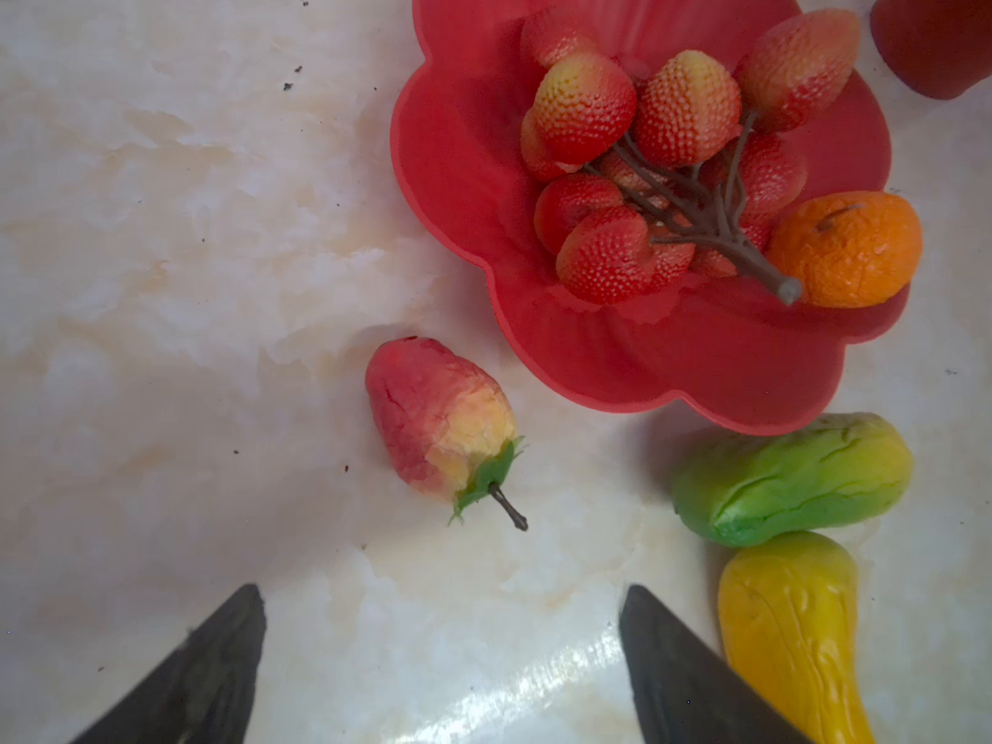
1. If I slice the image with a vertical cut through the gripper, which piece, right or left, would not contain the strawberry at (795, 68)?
left
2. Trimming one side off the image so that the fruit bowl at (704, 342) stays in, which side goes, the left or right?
left
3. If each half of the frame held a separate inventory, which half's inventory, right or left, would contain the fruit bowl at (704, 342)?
right
